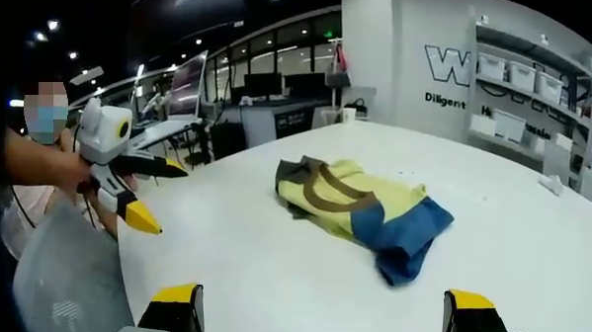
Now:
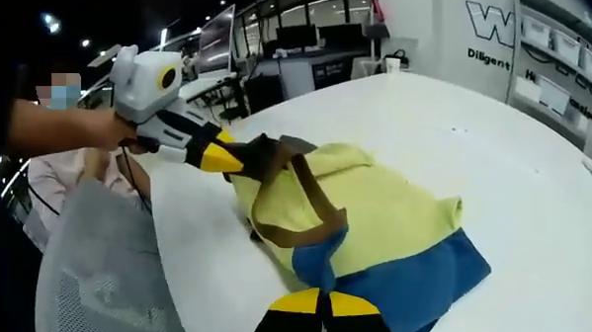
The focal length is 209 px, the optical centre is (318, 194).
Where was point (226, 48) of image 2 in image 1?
[196, 92]
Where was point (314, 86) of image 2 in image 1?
[276, 135]
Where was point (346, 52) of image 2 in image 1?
[308, 102]
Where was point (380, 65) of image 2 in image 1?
[340, 115]
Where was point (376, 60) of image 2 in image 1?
[336, 110]
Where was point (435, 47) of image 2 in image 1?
[393, 94]
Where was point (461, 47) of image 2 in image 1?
[418, 92]
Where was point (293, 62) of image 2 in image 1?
[256, 111]
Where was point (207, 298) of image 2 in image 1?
hidden
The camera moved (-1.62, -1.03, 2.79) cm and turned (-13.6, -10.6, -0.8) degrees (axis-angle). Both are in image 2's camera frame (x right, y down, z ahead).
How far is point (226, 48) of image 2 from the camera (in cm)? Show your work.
In image 1: (196, 92)
Lens distortion: too large to triangulate
Estimated depth: about 48.3 cm
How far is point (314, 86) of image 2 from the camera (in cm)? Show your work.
In image 1: (276, 135)
Lens distortion: too large to triangulate
Estimated depth: about 197.7 cm
